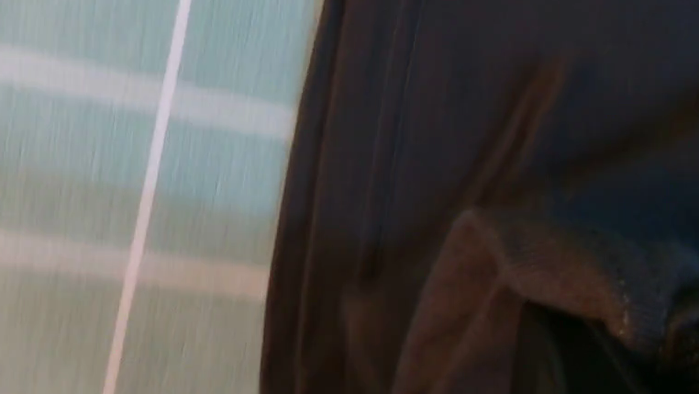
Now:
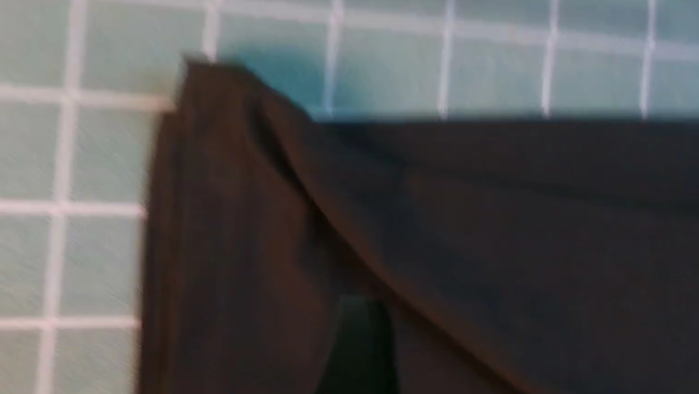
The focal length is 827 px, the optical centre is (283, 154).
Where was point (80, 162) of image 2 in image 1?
out of view
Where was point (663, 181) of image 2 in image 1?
out of view
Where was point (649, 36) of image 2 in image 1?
out of view
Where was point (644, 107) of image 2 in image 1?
out of view
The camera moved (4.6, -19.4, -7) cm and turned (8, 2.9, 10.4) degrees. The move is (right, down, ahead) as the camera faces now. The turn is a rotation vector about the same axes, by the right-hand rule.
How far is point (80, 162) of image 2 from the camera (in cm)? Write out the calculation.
In image 1: out of view, so can't triangulate
Depth by eye ~ 27.5 cm
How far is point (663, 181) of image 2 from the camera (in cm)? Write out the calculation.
In image 1: out of view, so can't triangulate
Depth by eye ~ 33.8 cm
